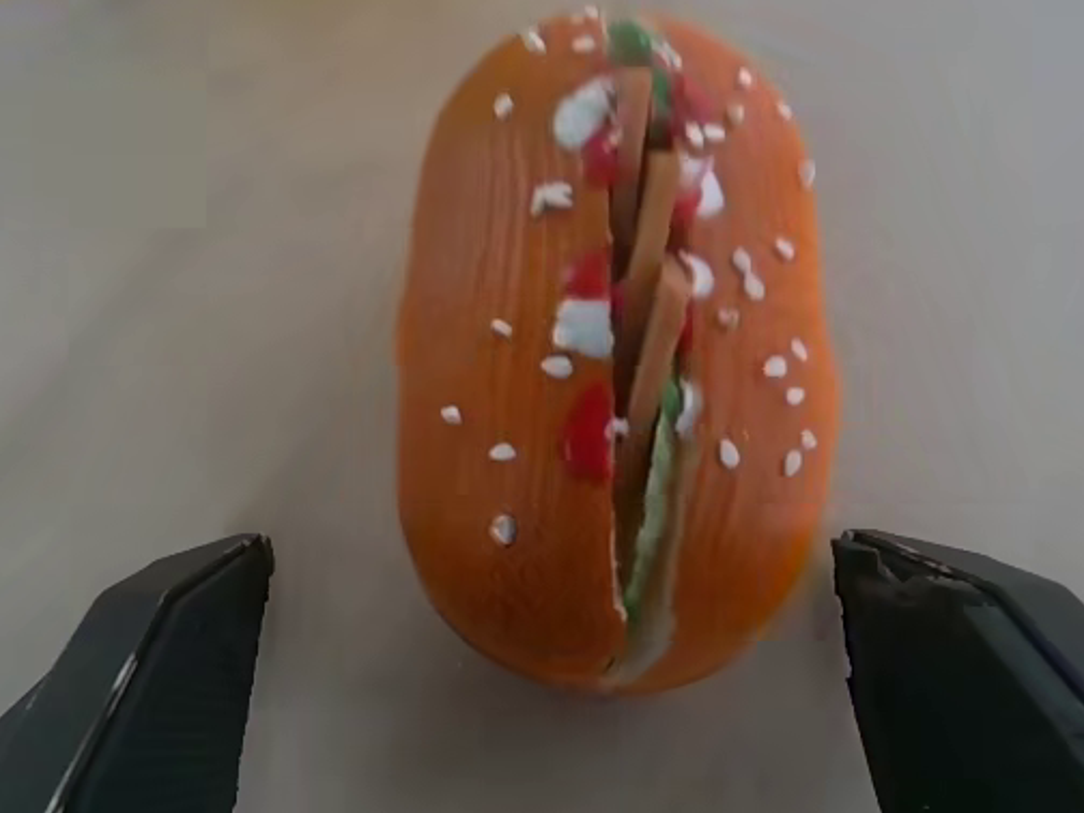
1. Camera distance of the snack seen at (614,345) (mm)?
About 80 mm.
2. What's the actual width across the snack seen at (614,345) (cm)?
That'd be about 4.6 cm.
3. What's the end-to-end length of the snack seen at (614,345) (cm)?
Approximately 7.0 cm.
